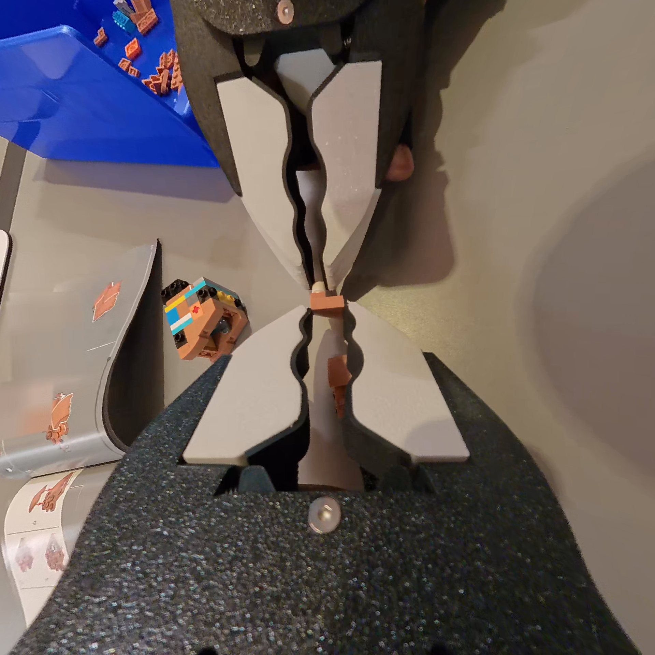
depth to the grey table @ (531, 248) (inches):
5.6
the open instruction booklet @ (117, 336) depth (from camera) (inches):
7.2
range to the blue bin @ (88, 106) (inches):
7.2
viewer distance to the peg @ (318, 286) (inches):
5.9
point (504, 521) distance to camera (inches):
2.1
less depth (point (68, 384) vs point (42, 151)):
point (68, 384)
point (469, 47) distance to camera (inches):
6.8
